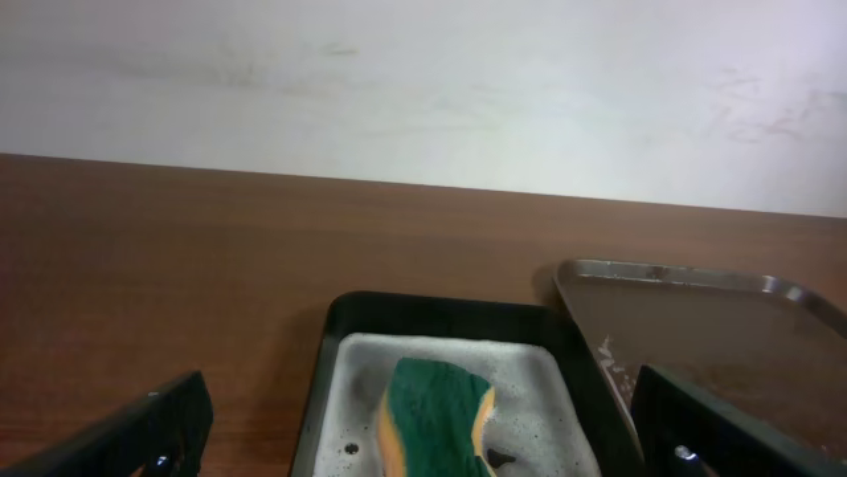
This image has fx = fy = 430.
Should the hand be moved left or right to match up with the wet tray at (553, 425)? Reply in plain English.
Should be right.
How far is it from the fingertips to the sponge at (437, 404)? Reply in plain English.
roughly 17.8 centimeters
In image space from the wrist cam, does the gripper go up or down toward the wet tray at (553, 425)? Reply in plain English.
Down, toward the wet tray at (553, 425).
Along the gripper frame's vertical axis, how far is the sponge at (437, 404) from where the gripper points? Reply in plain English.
You'd move 13.2 centimeters down.
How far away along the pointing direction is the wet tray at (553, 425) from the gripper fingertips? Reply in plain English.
13.5 centimeters from the fingertips.
